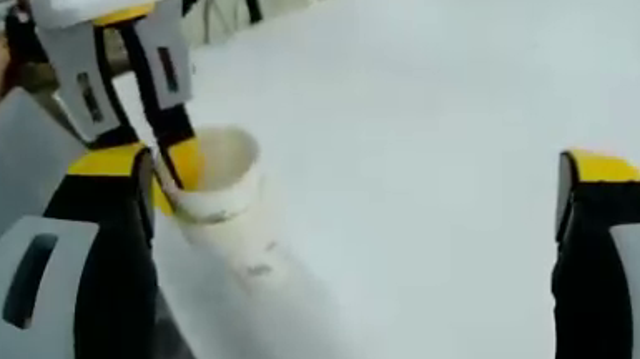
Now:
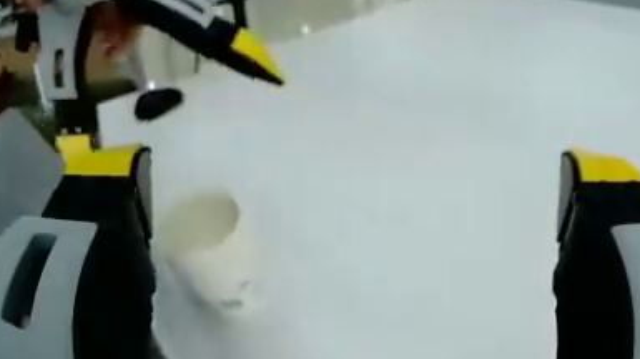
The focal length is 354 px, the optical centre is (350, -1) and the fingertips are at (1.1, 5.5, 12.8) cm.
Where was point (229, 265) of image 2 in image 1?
[253, 230]
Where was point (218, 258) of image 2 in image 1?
[241, 223]
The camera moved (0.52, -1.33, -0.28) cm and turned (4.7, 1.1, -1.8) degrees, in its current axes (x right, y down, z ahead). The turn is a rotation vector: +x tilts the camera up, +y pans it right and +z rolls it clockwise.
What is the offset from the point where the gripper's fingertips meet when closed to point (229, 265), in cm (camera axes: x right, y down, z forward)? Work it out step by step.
Same point in image 1: (253, 230)
Lens distortion: too large to triangulate
Depth ≈ 16.0 cm
Right of the camera ≈ -7.4 cm
Down from the camera ≈ 16.2 cm
From the fingertips = (right, down, depth) - fingertips = (-7.4, 16.2, 16.0) - (1.1, 5.5, 12.8) = (-8.5, 10.7, 3.2) cm
Is that point where the fingertips would close? no
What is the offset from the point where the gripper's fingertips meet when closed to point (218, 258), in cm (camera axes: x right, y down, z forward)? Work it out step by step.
Same point in image 1: (241, 223)
Lens distortion: too large to triangulate
Depth ≈ 15.8 cm
Right of the camera ≈ -7.9 cm
Down from the camera ≈ 15.5 cm
From the fingertips = (right, down, depth) - fingertips = (-7.9, 15.5, 15.8) - (1.1, 5.5, 12.8) = (-9.0, 10.0, 3.0) cm
Is that point where the fingertips would close? no
